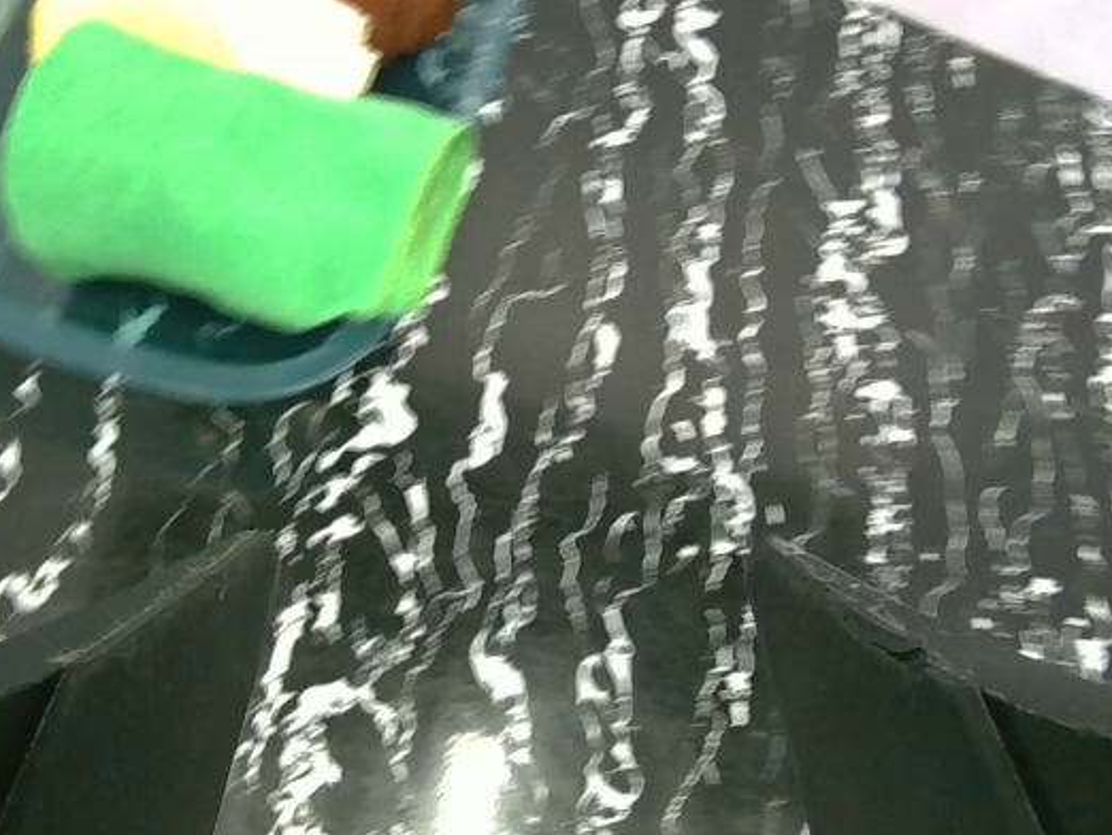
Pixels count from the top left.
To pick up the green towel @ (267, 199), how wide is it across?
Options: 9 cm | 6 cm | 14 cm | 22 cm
9 cm
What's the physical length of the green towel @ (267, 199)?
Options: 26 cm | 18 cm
18 cm
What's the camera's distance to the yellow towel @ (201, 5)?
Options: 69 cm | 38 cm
38 cm
